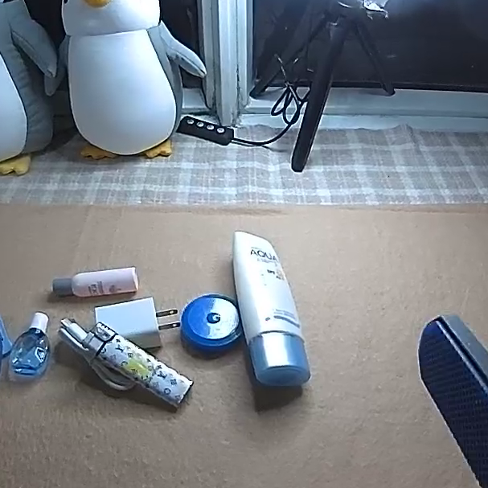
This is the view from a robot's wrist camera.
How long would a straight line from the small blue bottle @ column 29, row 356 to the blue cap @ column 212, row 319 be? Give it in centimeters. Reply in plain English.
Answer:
Straight-line distance, the small blue bottle @ column 29, row 356 to the blue cap @ column 212, row 319: 14.4cm.
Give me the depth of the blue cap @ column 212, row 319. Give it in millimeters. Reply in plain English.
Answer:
The blue cap @ column 212, row 319 has a depth from the camera of 368mm.
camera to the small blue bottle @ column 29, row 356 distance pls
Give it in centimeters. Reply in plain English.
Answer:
The small blue bottle @ column 29, row 356 lies at roughly 34.5cm from the camera.
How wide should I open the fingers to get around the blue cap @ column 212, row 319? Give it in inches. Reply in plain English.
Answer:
Measured across, the blue cap @ column 212, row 319 comes to 1.8in.
